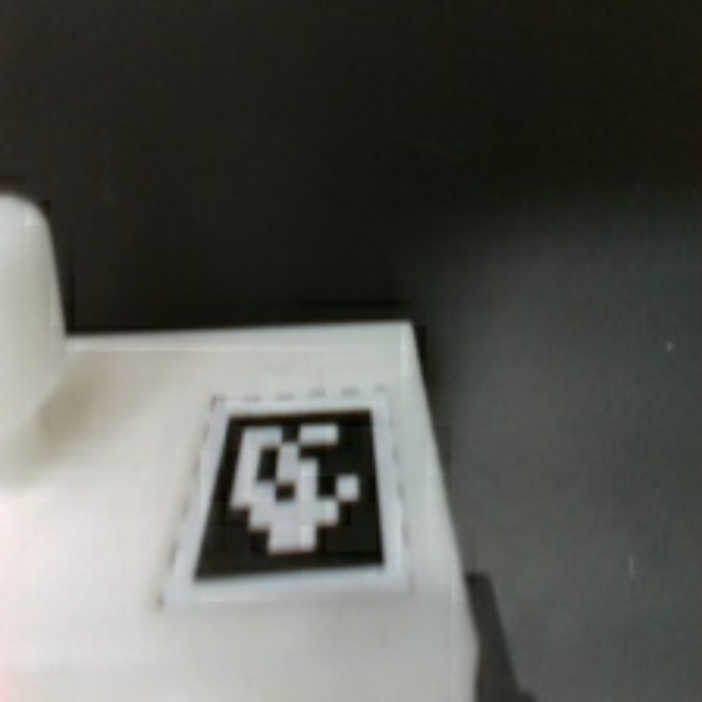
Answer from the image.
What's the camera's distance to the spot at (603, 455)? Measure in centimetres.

About 9.8 cm from the camera.

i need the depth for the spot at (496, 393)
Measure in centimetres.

Approximately 9.4 cm.

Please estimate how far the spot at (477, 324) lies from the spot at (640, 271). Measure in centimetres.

~2.9 cm

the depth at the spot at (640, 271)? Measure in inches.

Roughly 3.5 in from the viewpoint.

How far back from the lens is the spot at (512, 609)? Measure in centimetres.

The depth is 10.6 cm.

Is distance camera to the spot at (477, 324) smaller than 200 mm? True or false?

true

